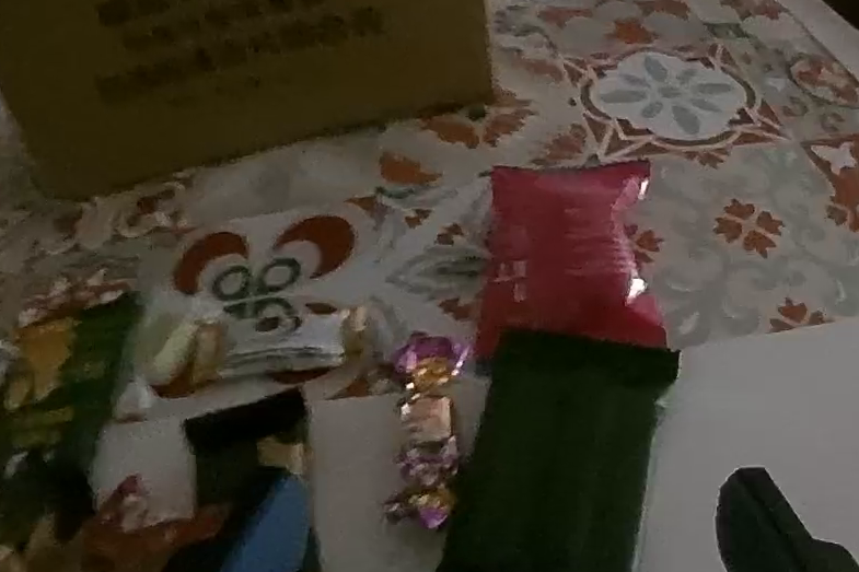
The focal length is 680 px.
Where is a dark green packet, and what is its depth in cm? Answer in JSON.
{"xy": [542, 550], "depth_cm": 14.7}
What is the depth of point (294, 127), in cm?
28.6
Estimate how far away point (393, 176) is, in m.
0.271
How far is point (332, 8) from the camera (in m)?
0.248
